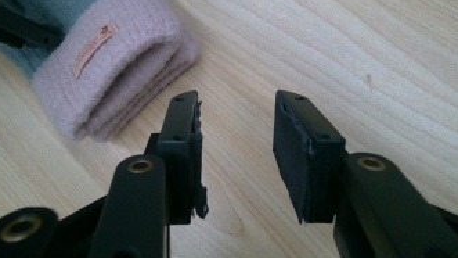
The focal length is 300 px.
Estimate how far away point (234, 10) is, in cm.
17.8
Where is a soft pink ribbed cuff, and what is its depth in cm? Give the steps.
Pixel: (82, 100)
Edges: (47, 112), (166, 6)
Size in the image = sqrt((166 - 47)^2 + (112 - 6)^2) = 159 px
Real size ≈ 8.1 cm
Distance = focal length * real size / size in the image = 300 * 8.1 / 159 = 15.3 cm
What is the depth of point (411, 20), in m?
0.16
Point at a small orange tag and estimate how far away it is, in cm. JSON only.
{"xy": [108, 31], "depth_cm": 14.8}
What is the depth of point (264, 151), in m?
0.16
